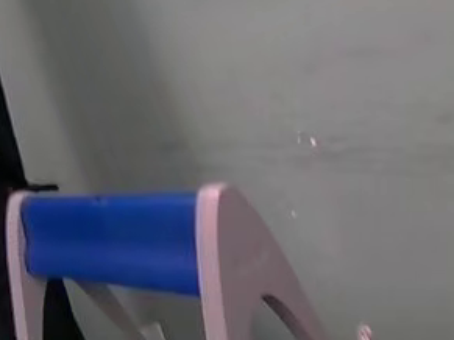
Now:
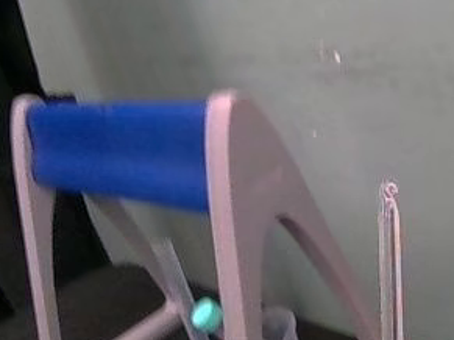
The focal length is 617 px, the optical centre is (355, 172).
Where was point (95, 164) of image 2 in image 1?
[89, 254]
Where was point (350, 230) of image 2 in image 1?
[331, 306]
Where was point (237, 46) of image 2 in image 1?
[218, 133]
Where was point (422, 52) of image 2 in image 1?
[391, 135]
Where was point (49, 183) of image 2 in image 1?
[42, 274]
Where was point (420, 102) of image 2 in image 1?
[392, 181]
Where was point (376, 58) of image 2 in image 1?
[350, 142]
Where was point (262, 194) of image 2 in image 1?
[249, 276]
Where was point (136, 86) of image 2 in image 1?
[118, 174]
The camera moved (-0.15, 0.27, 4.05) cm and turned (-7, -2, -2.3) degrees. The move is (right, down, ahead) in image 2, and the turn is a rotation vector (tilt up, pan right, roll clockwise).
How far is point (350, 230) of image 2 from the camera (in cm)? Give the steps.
In image 1: (331, 306)
Lens distortion: small
Without the rotation = (331, 306) rotated by (7, 2, 2.3) degrees = (349, 228)
Disparity in y = 228 - 230 = -2 px, too small to triangulate
Depth by eye ≈ 94.0 cm
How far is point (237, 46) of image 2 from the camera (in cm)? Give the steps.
In image 1: (218, 133)
Lens distortion: small
Without the rotation = (218, 133) rotated by (7, 2, 2.3) degrees = (242, 52)
Disparity in y = 52 - 46 = 6 px, too small to triangulate
Depth by eye ≈ 92.2 cm
